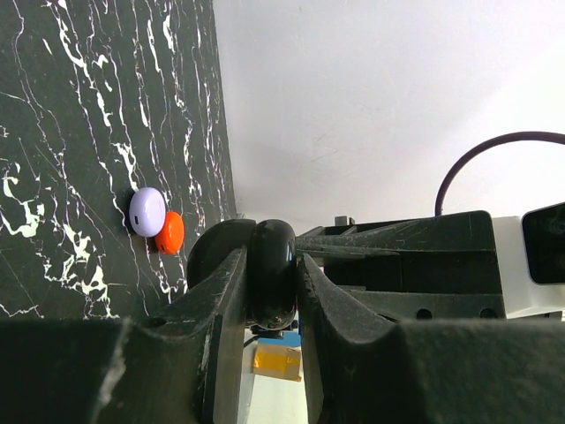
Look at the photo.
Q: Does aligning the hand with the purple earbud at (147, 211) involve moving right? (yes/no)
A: no
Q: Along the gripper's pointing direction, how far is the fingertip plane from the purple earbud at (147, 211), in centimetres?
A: about 13.2 centimetres
